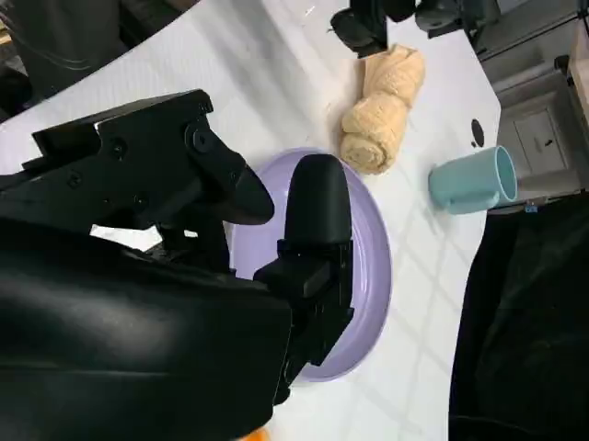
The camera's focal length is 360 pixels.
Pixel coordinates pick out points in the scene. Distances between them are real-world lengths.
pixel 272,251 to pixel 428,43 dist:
514 millimetres.
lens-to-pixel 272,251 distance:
313 millimetres.
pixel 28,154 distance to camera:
211 millimetres.
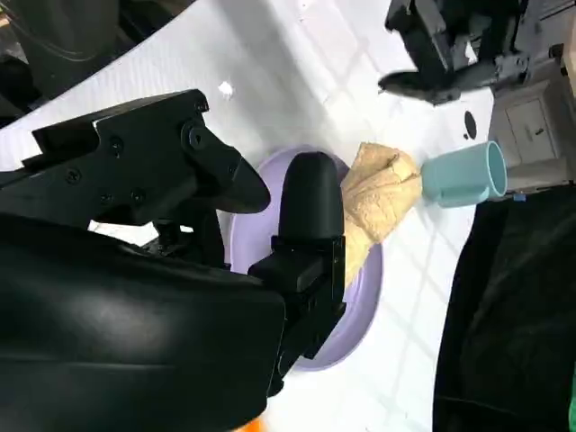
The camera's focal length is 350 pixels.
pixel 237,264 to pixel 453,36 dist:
243 millimetres.
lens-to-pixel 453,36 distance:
264 millimetres.
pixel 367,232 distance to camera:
315 millimetres.
